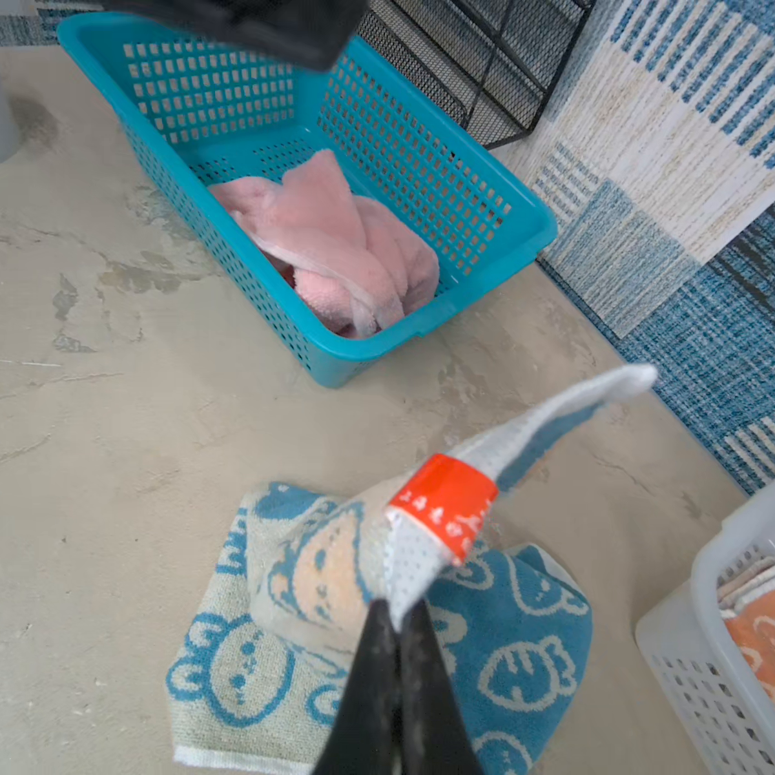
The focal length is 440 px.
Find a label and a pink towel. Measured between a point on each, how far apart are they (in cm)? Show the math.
Label: pixel (446, 496), depth: about 8.7 cm
Pink towel: pixel (364, 265), depth: about 26.5 cm
Offset in the image plane: about 9.2 cm
Depth offset = 26.5 - 8.7 = 17.8 cm
Total distance = sqrt(offset in the image plane^2 + depth offset^2) = sqrt(9.2^2 + 17.8^2) = 20.0 cm
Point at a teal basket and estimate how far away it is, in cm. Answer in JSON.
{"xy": [222, 114], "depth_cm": 44.2}
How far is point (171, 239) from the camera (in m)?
0.385
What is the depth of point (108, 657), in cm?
23.6
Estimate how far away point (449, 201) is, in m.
0.434
